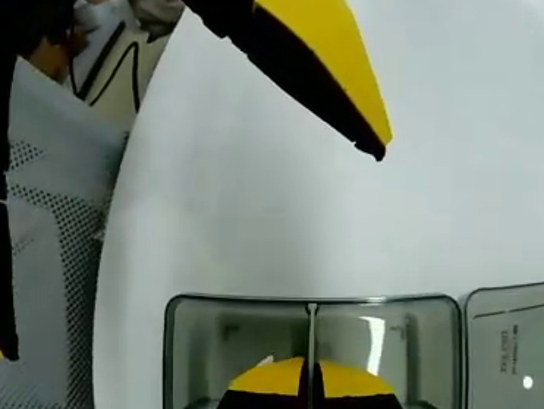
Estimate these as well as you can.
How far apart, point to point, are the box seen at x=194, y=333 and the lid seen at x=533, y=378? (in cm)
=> 16.5 cm or so.
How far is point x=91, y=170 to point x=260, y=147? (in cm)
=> Close to 12.9 cm.
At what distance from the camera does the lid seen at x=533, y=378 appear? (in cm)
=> 9.0 cm.
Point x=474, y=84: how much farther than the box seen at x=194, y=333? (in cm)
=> About 6.7 cm.
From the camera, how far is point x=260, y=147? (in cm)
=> About 19.5 cm from the camera.
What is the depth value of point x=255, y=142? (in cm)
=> Roughly 19.7 cm from the viewpoint.
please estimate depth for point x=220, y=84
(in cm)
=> That's 22.5 cm.
